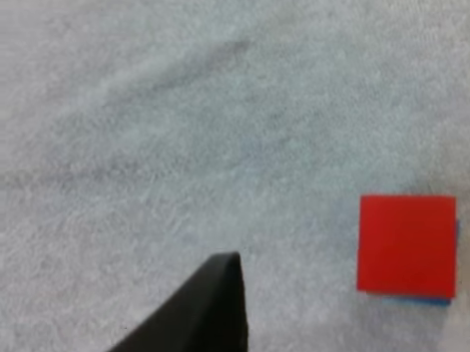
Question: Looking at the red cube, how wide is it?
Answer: The red cube: about 0.039 m.

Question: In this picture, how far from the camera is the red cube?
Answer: Somewhere near 0.242 m.

